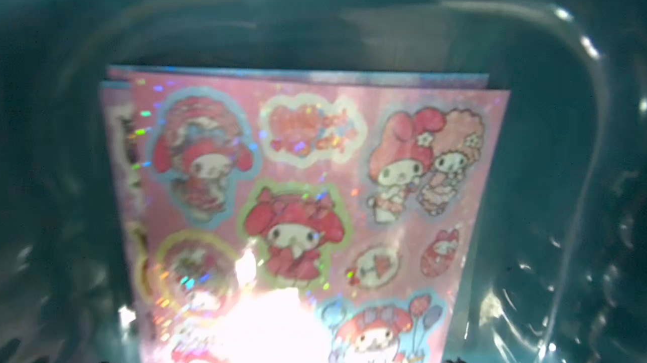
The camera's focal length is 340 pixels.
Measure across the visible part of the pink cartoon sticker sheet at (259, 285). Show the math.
Physical size ≈ 8.9 cm
Edge pixels: (139, 279), (454, 297)
Size in the image = √((454 - 139)² + (297 - 279)²) = 316 px
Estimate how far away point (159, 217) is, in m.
0.085
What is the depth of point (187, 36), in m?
0.074
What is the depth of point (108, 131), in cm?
7.9
